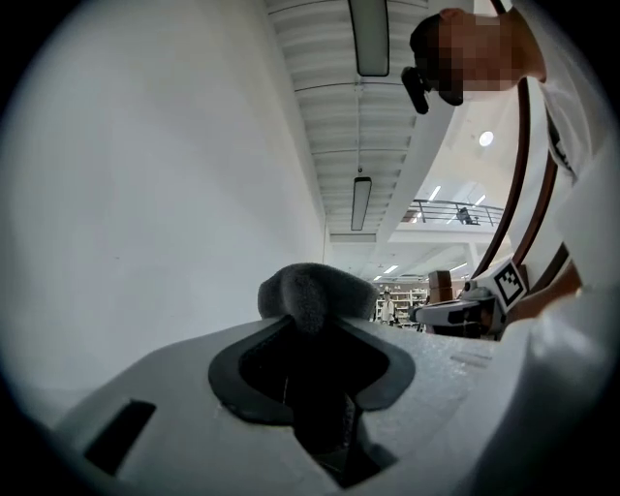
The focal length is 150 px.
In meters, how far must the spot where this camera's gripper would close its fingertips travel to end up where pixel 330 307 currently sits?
0.01

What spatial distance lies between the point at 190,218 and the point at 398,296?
24.294 ft

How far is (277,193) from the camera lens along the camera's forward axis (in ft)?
2.45

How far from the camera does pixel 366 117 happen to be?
1.06m

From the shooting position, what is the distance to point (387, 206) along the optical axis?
2.29 metres

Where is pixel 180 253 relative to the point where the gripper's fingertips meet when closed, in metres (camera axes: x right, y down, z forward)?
(-0.305, -0.036, 0.160)

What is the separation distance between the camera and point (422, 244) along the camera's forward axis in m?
2.98

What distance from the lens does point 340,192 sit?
2.10 meters

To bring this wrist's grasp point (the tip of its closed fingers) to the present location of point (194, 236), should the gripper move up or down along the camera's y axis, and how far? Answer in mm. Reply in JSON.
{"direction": "up", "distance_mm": 75}

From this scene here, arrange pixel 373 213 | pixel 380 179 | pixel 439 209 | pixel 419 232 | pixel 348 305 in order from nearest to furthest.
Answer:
pixel 348 305
pixel 380 179
pixel 373 213
pixel 419 232
pixel 439 209

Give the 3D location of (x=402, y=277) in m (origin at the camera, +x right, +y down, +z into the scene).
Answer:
(4.072, 1.420, 5.798)

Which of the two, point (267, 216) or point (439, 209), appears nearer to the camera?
point (267, 216)

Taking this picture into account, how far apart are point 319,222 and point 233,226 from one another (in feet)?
5.34

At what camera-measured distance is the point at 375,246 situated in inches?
137.67

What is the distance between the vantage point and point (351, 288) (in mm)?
118

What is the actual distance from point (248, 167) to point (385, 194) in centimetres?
210.7

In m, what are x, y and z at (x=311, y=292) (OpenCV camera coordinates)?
(0.001, 0.037, 0.112)

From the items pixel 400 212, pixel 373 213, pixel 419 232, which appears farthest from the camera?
pixel 419 232

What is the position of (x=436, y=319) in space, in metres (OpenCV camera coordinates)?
(0.186, 0.109, 0.163)

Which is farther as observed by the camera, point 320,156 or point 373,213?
point 373,213

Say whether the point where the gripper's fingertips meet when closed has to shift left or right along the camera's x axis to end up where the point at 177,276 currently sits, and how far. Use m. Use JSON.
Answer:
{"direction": "left", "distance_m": 0.310}

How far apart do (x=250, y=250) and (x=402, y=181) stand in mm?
2023

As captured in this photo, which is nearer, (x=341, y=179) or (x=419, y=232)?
(x=341, y=179)

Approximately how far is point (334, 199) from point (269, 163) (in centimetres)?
175.9

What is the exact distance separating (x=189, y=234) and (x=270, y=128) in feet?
2.13

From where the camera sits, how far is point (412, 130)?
1065mm

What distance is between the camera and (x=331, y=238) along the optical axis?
3.49 m
